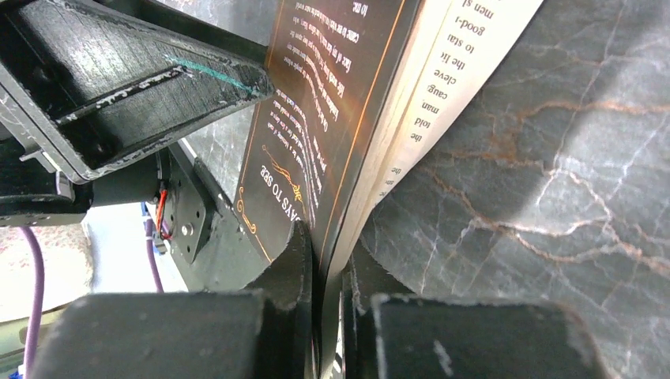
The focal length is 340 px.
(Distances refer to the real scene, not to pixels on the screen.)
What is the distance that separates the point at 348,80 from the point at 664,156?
3.49 inches

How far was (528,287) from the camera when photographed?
115mm

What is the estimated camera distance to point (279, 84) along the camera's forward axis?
17.7 cm

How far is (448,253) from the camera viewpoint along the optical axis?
13.4cm

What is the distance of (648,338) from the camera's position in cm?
9.4

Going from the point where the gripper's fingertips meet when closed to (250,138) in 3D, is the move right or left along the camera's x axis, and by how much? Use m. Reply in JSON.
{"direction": "left", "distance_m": 0.049}

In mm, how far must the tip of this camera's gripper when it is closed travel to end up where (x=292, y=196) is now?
25

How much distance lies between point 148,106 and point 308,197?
74mm

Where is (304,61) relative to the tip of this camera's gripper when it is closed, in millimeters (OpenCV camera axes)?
(-11, -74, 2)

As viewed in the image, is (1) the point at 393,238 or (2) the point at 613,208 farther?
(1) the point at 393,238

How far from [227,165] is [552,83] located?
0.679ft

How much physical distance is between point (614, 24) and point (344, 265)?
0.100m

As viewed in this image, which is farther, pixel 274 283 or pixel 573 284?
pixel 573 284

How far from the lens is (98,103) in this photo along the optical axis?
13.0 centimetres

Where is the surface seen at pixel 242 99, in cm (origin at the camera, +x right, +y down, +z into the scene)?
(-3.8, -3.8, 14.3)

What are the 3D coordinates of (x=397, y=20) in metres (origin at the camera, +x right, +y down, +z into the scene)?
(0.017, -0.045, 0.090)

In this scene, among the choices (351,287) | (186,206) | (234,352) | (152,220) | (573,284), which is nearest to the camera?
(234,352)

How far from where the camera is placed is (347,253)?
0.336 feet

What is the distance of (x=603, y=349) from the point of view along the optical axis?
10.2 centimetres

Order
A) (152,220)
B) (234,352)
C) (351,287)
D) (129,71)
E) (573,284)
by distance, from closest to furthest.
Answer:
(234,352) → (351,287) → (573,284) → (129,71) → (152,220)

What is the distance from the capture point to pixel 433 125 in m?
0.126

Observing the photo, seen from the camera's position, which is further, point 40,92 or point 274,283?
point 40,92

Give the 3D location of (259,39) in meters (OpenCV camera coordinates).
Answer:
(-0.045, -0.093, 0.209)

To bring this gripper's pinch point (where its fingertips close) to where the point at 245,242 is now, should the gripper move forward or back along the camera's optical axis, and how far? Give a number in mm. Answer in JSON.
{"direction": "forward", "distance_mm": 92}

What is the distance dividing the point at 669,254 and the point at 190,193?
0.280 metres

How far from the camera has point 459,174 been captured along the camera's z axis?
12.8 cm

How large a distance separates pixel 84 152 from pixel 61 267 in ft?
2.001
